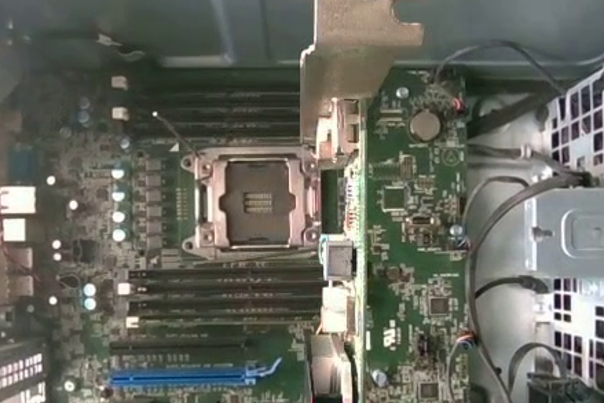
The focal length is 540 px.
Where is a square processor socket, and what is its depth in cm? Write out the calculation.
Location: (257, 195)
Endpoints: (196, 203), (319, 201)
Span in the image = √((319 − 196)² + (203 − 201)²) = 123 px
Actual span ≈ 8.2 cm
Depth = focal length × actual span ÷ span in the image = 540 × 8.2 ÷ 123 = 36.0 cm
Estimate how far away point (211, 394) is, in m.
0.367
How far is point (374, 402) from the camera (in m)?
0.370
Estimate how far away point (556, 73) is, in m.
0.368
